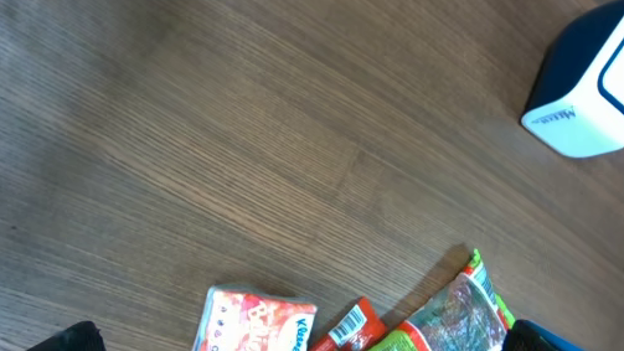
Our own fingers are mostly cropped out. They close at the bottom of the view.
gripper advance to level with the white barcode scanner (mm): 273
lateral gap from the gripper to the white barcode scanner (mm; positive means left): -258
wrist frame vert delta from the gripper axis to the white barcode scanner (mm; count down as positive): -38
